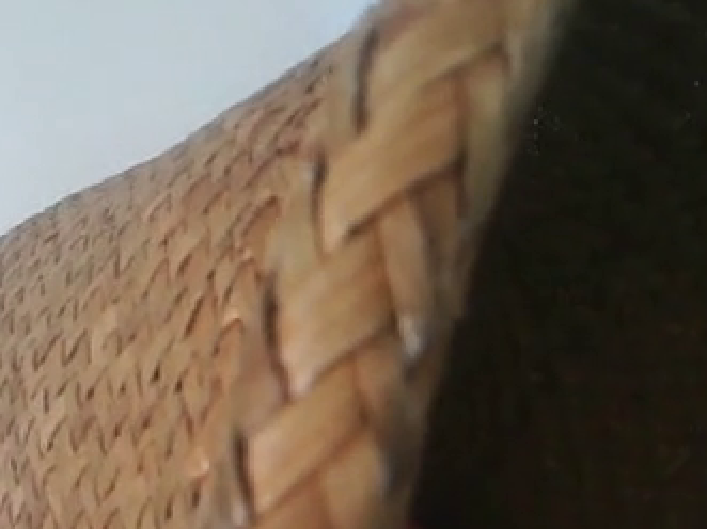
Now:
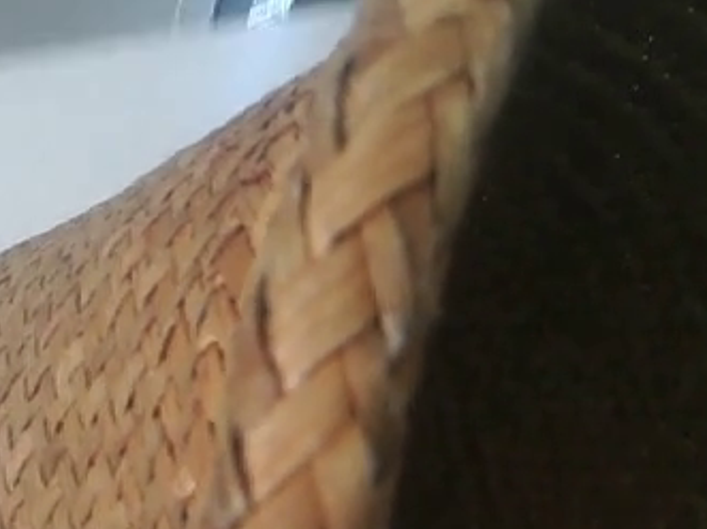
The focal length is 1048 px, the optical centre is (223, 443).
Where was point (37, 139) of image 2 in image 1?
out of view
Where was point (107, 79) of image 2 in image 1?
out of view
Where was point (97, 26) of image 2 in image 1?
out of view
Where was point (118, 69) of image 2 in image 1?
out of view
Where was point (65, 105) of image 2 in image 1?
out of view
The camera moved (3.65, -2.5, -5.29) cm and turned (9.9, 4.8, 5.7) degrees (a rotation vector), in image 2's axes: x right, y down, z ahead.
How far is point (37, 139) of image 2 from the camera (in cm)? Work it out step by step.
Same point in image 1: out of view, so can't triangulate
Depth ≈ 76.8 cm
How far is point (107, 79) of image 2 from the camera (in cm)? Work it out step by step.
Same point in image 1: out of view, so can't triangulate
Depth ≈ 84.1 cm
